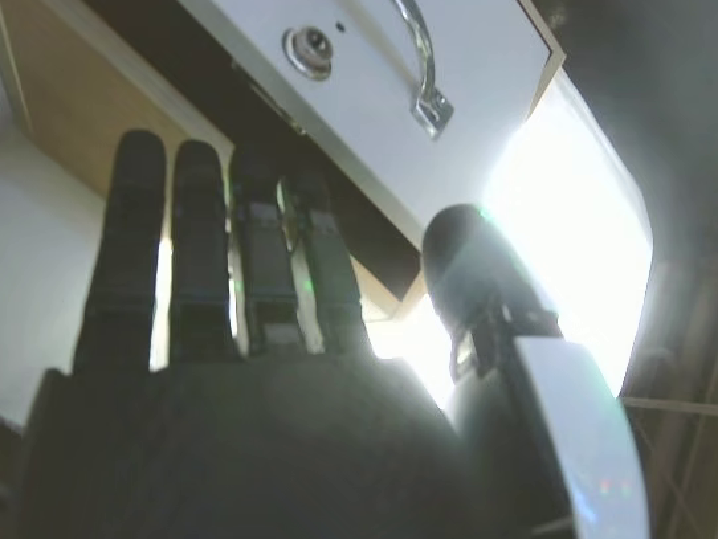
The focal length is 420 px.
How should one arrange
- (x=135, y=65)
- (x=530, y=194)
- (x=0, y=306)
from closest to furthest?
1. (x=135, y=65)
2. (x=0, y=306)
3. (x=530, y=194)

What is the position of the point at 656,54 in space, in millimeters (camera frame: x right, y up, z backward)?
(500, 362, -704)

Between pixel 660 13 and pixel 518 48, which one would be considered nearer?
pixel 518 48

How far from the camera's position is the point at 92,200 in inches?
13.17

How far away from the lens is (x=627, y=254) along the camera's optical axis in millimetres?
697

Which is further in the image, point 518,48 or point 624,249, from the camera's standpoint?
point 624,249

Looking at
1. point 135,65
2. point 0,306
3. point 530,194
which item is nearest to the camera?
point 135,65

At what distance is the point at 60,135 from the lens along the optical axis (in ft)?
0.934

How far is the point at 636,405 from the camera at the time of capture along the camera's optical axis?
80.82 inches

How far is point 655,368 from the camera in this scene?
2.134 meters

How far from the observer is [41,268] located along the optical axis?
1.006 ft

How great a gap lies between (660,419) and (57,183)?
2.491 m

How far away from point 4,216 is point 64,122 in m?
0.099

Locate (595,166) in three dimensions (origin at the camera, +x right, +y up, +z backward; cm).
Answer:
(38.2, 16.7, -68.2)

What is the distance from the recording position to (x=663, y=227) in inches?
34.34

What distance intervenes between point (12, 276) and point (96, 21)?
0.208 metres

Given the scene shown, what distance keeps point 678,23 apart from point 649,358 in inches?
81.44

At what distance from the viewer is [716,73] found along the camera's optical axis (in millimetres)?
672

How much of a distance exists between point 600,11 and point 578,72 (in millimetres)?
100

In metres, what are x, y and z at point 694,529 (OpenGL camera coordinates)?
(1.353, -1.037, -1.521)

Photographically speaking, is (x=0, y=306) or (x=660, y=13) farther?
(x=660, y=13)

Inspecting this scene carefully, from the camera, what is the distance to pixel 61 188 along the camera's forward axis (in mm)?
326

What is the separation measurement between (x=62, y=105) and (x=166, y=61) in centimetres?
9.8
